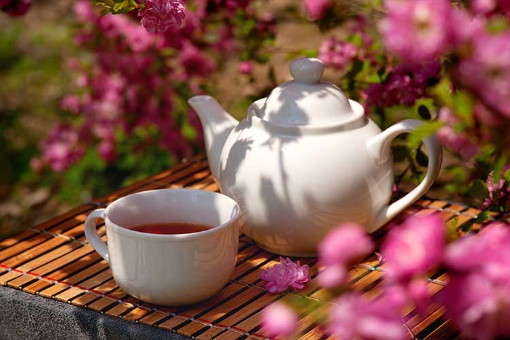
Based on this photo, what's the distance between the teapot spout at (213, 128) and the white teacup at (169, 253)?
21.7 centimetres.
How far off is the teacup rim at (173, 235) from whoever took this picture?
94.3 centimetres.
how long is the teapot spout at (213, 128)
7.9 centimetres.
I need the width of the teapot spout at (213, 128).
3.3 centimetres.
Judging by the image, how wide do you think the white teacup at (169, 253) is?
11.8 centimetres.
